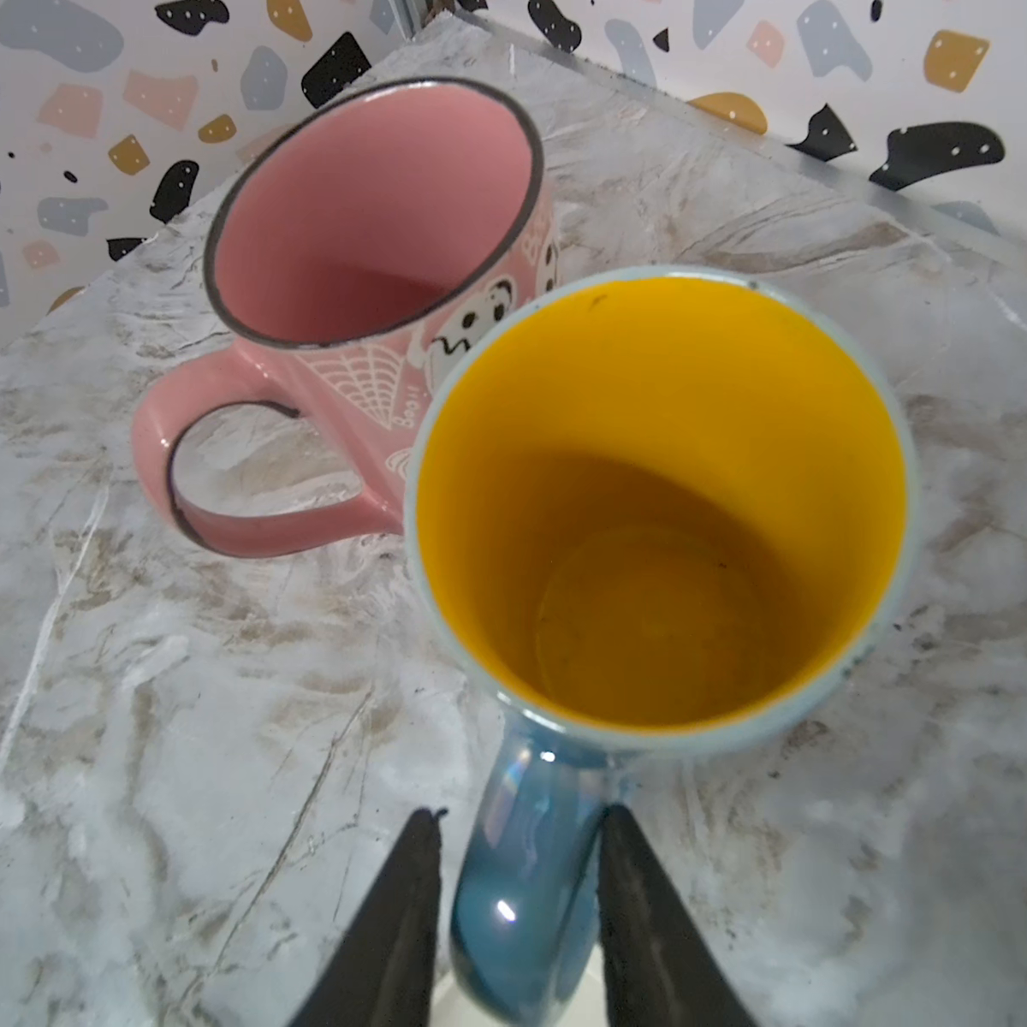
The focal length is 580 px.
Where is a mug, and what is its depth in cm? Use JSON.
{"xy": [380, 244], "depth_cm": 18.0}
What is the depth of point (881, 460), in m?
0.093
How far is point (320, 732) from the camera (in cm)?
21.0
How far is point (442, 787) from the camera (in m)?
0.193
